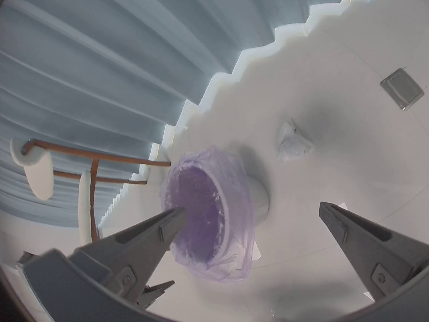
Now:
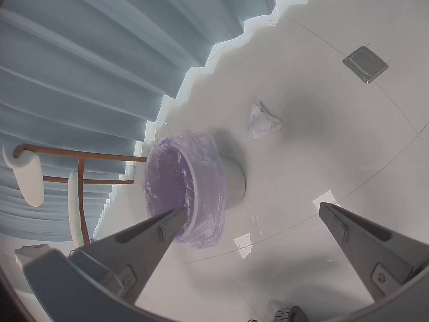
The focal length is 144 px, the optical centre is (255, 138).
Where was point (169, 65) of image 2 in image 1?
[193, 70]
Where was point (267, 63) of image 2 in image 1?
[299, 78]
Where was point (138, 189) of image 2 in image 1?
[152, 193]
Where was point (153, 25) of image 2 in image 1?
[180, 26]
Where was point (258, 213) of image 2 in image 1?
[279, 235]
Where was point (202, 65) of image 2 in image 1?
[229, 72]
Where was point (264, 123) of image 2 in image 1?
[297, 145]
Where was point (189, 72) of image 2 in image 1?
[214, 78]
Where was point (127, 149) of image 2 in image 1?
[142, 151]
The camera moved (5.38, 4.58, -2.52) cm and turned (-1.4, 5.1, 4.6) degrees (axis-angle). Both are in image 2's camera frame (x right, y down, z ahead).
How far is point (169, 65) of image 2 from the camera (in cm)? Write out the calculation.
Same point in image 1: (193, 70)
Lens distortion: too large to triangulate
Depth ~ 57.8 cm
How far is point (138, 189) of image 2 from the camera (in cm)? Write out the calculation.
Same point in image 1: (152, 193)
Lens distortion: too large to triangulate
Depth ~ 74.8 cm
